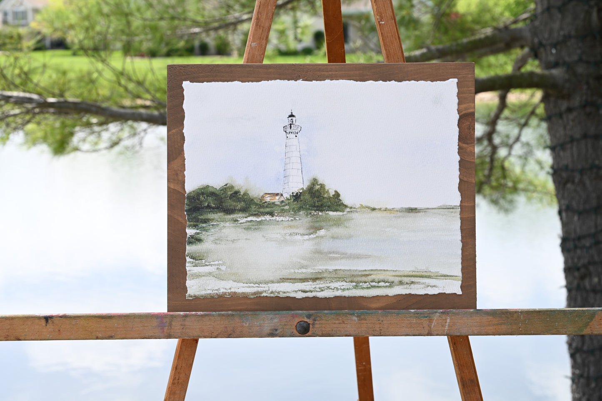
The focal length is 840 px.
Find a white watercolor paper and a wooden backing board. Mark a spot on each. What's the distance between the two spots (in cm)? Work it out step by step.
White watercolor paper: at (348, 161), depth ≈ 110.4 cm
Wooden backing board: at (316, 75), depth ≈ 110.2 cm
Offset in the image plane ≈ 12.1 cm
Depth offset = 110.4 - 110.2 = 0.2 cm
Total distance = √(offset in the image plane² + depth offset²) = √(12.1² + 0.2²) = 12.1 cm
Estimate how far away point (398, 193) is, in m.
1.110
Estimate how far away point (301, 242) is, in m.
1.110
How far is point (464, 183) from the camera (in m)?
1.108
